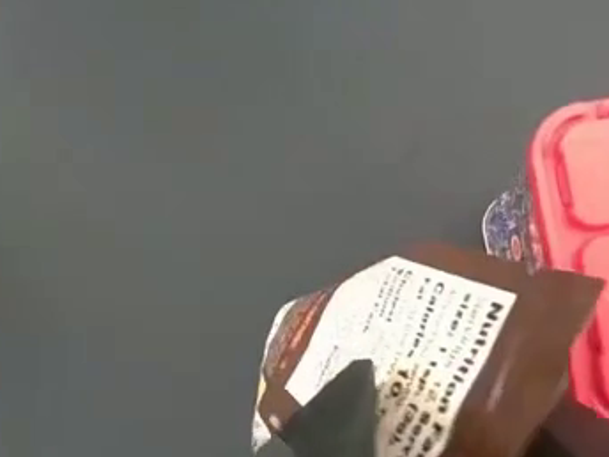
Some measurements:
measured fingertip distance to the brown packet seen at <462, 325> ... 23 mm.
